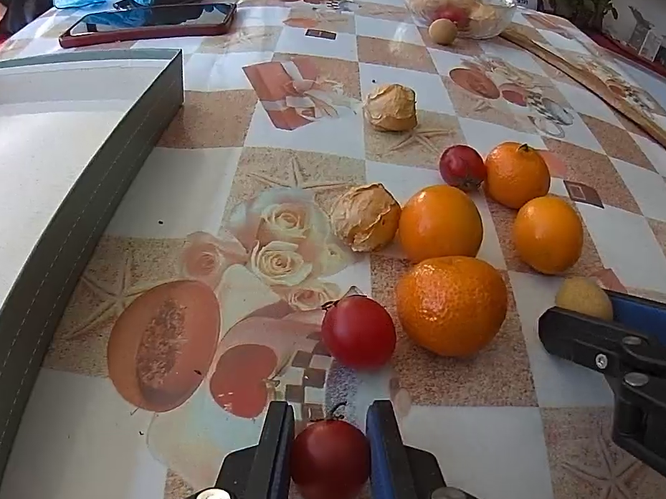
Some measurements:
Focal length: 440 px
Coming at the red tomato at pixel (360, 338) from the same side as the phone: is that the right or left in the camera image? left
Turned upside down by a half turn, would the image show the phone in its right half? yes
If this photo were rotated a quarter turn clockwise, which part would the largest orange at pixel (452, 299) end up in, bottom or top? bottom
